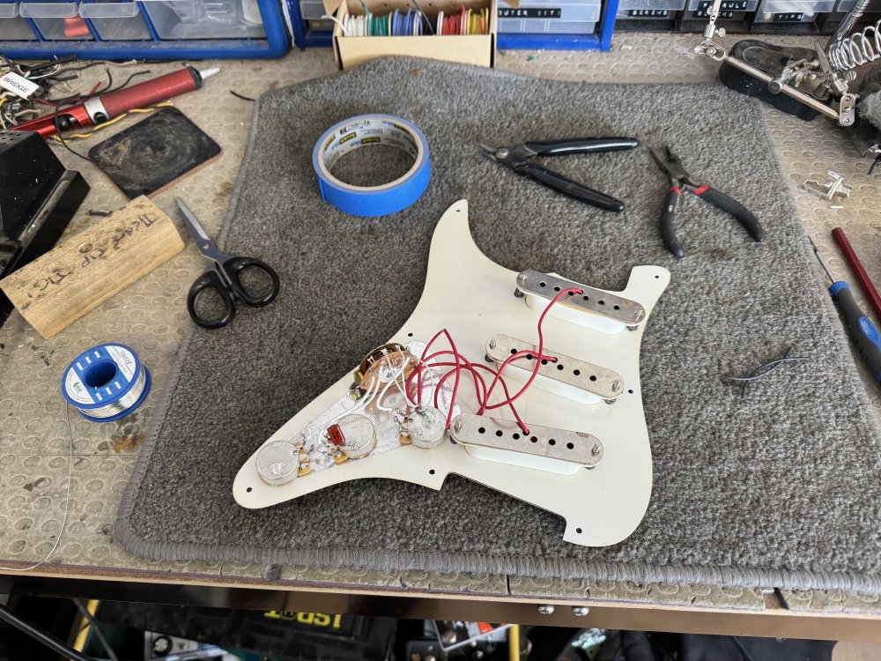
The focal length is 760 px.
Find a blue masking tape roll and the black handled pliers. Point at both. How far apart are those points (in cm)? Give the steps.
Blue masking tape roll: pixel (367, 137), depth ~ 63.3 cm
Black handled pliers: pixel (554, 178), depth ~ 60.1 cm
Offset across the image ~ 15.6 cm
Depth offset = 63.3 - 60.1 = 3.2 cm
Distance = sqrt(offset across the image**2 + depth offset**2) = sqrt(15.6**2 + 3.2**2) = 15.9 cm
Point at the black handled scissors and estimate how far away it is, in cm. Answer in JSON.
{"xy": [226, 278], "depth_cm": 56.4}
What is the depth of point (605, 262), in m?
0.568
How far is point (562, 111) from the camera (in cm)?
65.1
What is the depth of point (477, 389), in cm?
49.8
